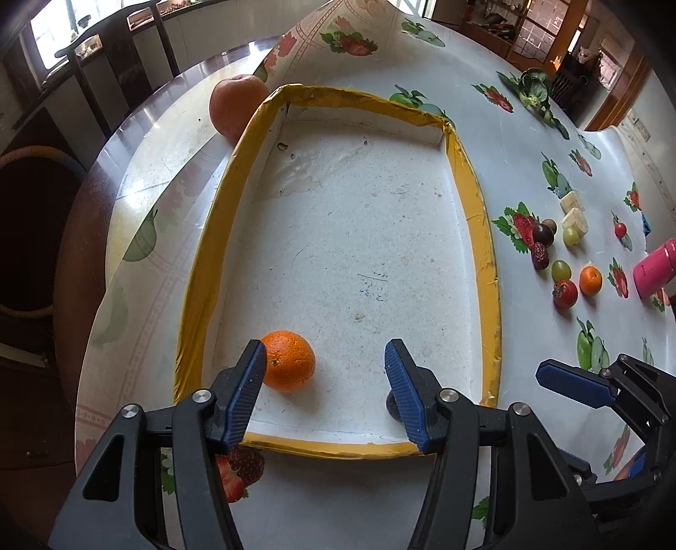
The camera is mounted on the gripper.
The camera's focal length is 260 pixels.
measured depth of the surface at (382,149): 9.4in
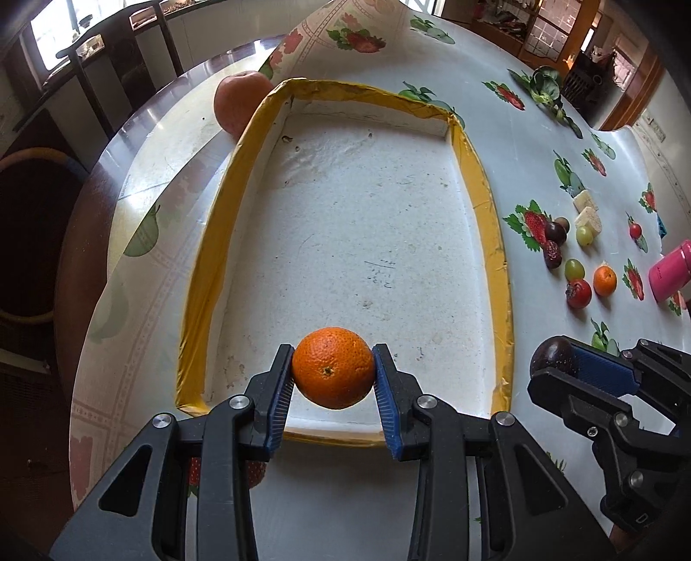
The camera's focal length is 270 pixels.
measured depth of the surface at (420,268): 7.4in
